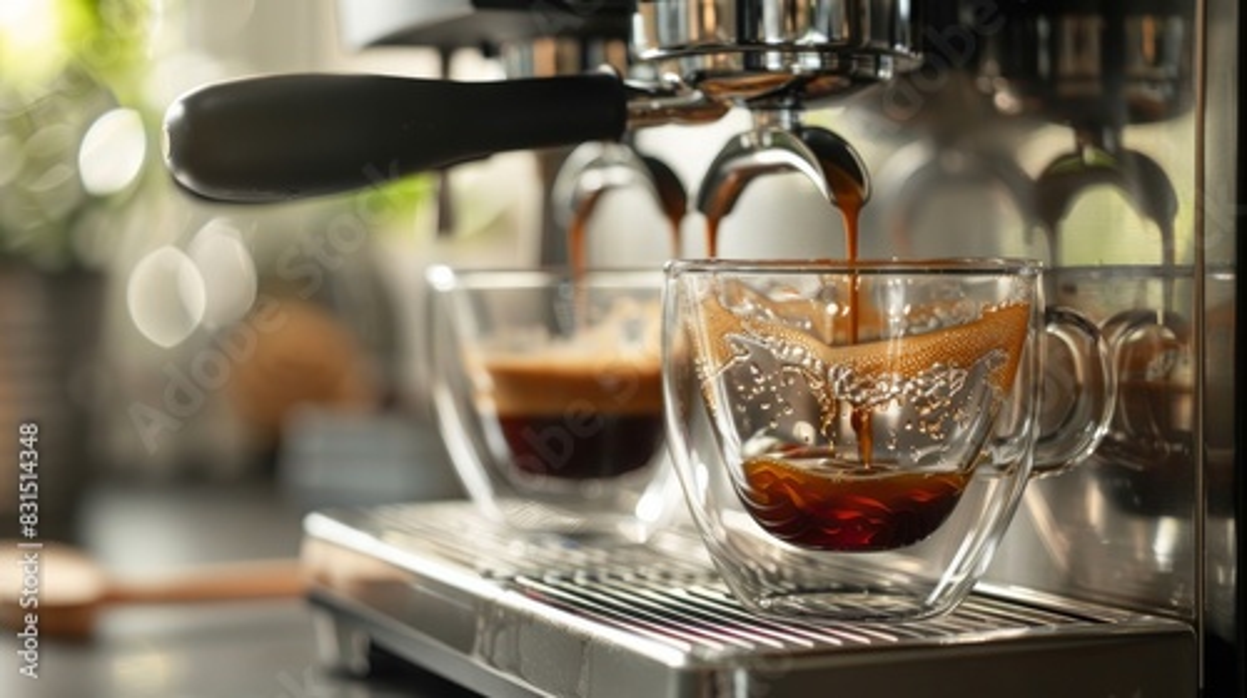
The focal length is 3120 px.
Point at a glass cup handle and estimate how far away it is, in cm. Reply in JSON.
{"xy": [1073, 392], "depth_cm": 74.2}
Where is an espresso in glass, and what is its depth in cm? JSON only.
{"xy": [577, 415], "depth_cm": 92.4}
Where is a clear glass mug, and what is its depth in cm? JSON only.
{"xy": [864, 425], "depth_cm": 70.6}
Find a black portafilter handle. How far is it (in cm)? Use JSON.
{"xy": [370, 128], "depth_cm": 72.6}
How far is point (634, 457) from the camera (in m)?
0.94
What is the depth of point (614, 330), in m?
0.94
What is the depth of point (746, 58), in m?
0.74
